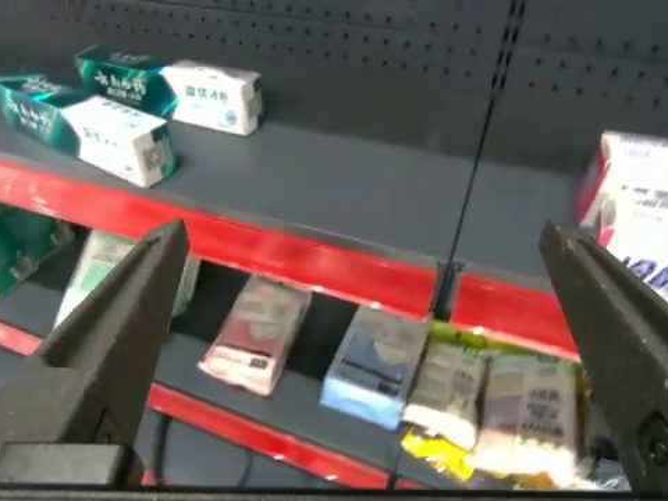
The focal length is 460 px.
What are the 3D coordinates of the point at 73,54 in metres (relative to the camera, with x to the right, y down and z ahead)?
(-0.356, -0.267, 0.616)

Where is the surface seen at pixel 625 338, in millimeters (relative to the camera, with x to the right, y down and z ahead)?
(58, 18, 92)

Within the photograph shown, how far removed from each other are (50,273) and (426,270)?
2.701ft

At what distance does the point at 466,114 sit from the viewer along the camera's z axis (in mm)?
480

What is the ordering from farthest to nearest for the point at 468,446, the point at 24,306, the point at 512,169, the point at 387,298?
the point at 24,306 > the point at 468,446 > the point at 512,169 > the point at 387,298

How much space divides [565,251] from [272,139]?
0.357 m

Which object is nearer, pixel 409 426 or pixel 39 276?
pixel 409 426

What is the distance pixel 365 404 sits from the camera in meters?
0.657

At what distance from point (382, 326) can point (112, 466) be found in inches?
27.23

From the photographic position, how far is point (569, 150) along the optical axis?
427mm

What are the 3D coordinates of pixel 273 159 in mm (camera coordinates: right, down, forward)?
(-55, -82, 411)

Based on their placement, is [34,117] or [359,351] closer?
[34,117]

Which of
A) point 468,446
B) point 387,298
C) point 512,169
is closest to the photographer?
point 387,298

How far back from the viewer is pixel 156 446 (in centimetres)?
100.8

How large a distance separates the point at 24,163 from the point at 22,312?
501 millimetres

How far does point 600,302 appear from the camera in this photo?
0.101 meters

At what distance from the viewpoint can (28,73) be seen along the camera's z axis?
1.908ft

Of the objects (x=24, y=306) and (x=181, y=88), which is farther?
(x=24, y=306)

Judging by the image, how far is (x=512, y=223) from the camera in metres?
0.344

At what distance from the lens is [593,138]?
444mm

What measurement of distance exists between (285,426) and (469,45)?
553 mm

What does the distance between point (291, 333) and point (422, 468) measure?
27.7cm

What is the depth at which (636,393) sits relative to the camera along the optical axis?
8.8 cm
